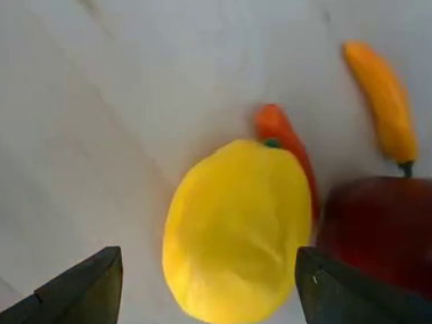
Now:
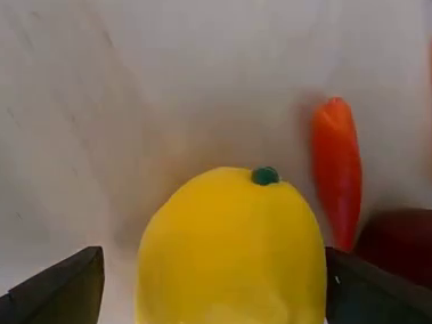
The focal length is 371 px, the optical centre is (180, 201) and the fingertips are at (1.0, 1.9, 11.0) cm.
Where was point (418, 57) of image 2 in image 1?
[333, 61]
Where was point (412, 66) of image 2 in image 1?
[329, 69]
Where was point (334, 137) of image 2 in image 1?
[276, 136]
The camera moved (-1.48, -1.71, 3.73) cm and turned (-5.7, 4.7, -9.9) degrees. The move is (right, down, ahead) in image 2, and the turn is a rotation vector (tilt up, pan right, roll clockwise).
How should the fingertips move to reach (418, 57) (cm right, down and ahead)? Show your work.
In image 1: (333, 61)
Lens distortion: small
Corrected for the turn = (333, 61) rotated by (5.7, -4.7, 9.9) degrees = (329, 49)
Parallax in x = 329 - 418 = -89 px
Pixels from centre = 329 - 180 = 149 px
Depth = (focal length * move right - pixels from centre * move ahead) / parallax = (371 * (-1.48) - 149 * 3.73) / (-89) = (-549.08 - 555.77) / (-89) = -1104.85 / (-89) = 12.4 cm
Right of the camera ~ 8.1 cm
Down from the camera ~ -4.9 cm
From the fingertips = (right, down, depth) - fingertips = (8.1, -4.9, 12.4) - (1.0, 1.9, 11.0) = (7.1, -6.8, 1.4) cm
Would the fingertips close on that exact spot? no
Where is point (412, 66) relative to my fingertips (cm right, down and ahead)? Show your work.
In image 1: (329, 69)
Lens distortion: small
Corrected for the turn = (329, 69) rotated by (5.7, -4.7, 9.9) degrees = (323, 57)
Parallax in x = 323 - 412 = -89 px
Pixels from centre = 323 - 180 = 143 px
Depth = (focal length * move right - pixels from centre * move ahead) / parallax = (371 * (-1.48) - 143 * 3.73) / (-89) = (-549.08 - 533.39) / (-89) = -1082.47 / (-89) = 12.2 cm
Right of the camera ~ 7.8 cm
Down from the camera ~ -4.5 cm
From the fingertips = (right, down, depth) - fingertips = (7.8, -4.5, 12.2) - (1.0, 1.9, 11.0) = (6.8, -6.4, 1.2) cm
Would the fingertips close on that exact spot? no
